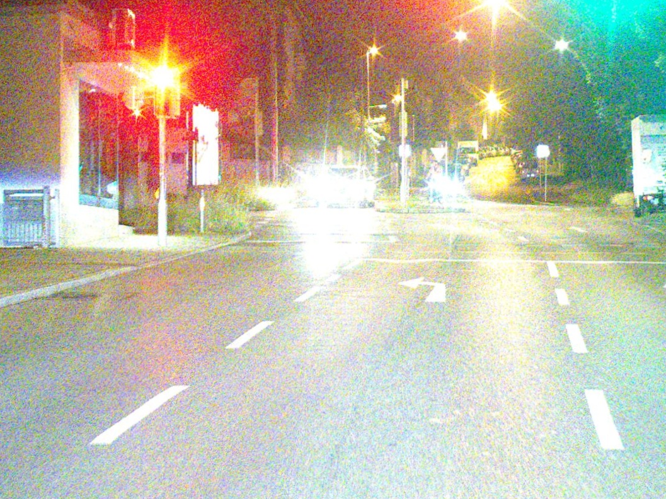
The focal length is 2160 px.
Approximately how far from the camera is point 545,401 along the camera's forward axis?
1432 centimetres

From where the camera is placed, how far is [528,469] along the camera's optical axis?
1114 cm

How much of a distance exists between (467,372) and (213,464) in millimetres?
5246

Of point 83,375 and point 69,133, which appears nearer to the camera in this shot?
point 83,375

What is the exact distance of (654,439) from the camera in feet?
40.9

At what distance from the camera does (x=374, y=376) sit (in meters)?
15.9

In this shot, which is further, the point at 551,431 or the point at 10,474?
the point at 551,431

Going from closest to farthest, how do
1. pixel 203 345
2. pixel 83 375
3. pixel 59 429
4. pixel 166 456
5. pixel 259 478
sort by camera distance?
pixel 259 478 → pixel 166 456 → pixel 59 429 → pixel 83 375 → pixel 203 345

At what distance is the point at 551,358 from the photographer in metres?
17.4

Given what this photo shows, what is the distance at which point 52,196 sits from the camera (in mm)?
37106

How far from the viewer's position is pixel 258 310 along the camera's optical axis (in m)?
22.9

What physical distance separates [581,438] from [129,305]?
1197 cm

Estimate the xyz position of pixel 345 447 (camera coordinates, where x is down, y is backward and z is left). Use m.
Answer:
(1.09, -11.98, -0.07)

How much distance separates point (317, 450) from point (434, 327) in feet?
29.6

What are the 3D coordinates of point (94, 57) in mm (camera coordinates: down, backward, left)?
(-3273, -37092, 4085)

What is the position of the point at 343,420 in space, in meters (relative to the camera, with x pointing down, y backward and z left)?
(1.04, -13.24, -0.06)

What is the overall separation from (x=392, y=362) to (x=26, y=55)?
70.3ft

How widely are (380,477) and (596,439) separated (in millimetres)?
2012

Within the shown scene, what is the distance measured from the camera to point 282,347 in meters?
18.4

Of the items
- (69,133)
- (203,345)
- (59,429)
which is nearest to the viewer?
(59,429)

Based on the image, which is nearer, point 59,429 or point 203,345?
point 59,429

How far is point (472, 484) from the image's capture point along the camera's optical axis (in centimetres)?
1057

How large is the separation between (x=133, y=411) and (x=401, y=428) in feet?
5.92
